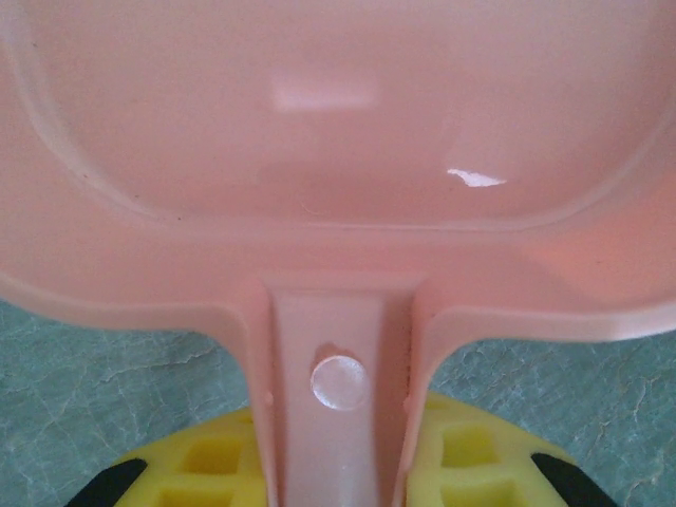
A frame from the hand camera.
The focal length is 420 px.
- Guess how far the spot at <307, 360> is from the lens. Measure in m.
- Approximately 0.061 m
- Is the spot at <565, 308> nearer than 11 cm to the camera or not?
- Yes
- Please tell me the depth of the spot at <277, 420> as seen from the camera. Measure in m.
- Approximately 0.063 m
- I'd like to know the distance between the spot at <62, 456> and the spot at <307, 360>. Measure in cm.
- Approximately 27.7 cm
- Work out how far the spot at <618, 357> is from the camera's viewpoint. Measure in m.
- Approximately 0.418 m
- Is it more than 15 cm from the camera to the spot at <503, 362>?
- Yes
